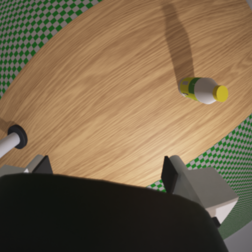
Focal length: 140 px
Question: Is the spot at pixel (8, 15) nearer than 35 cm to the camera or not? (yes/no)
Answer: No.

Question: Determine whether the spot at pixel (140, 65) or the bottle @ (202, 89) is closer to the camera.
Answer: bottle @ (202, 89)

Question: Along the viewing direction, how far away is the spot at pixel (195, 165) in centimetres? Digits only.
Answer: 123.1

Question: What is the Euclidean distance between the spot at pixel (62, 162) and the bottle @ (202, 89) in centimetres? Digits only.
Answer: 45.5

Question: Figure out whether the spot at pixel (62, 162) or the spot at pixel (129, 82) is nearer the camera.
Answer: spot at pixel (129, 82)

